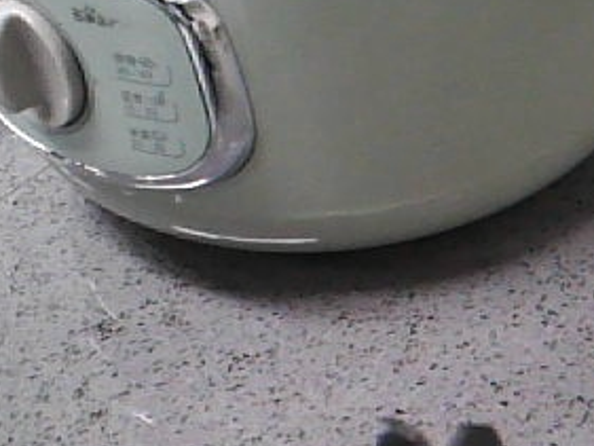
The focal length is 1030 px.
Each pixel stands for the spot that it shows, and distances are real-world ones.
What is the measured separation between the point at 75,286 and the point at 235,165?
0.299 feet

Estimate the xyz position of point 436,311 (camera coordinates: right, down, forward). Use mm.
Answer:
(44, 28, 326)

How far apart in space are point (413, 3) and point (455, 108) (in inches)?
1.47

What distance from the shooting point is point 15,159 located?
16.89 inches

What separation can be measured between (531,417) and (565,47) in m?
0.11

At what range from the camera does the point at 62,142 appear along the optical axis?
327mm

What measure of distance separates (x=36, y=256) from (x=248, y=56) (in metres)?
0.14

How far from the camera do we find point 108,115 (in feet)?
1.00

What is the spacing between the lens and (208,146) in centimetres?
29.7

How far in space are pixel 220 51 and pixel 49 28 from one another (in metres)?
0.05

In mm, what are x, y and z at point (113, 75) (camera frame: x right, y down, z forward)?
(-50, -41, 296)

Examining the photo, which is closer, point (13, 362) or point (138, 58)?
point (138, 58)

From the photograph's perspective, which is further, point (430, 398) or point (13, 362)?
point (13, 362)

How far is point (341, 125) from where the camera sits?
0.29m

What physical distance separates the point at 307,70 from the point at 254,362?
94mm

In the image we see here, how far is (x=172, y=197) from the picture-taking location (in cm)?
32.5

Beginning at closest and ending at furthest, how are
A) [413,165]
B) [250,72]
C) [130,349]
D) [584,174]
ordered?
[250,72] < [413,165] < [130,349] < [584,174]

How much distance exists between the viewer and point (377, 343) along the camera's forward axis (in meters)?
0.32

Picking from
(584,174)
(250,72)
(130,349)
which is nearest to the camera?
(250,72)

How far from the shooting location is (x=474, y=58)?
289mm

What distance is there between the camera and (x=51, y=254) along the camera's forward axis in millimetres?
380

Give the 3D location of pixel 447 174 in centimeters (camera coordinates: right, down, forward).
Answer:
(4.5, -1.5, 31.1)

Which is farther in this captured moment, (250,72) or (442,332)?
(442,332)
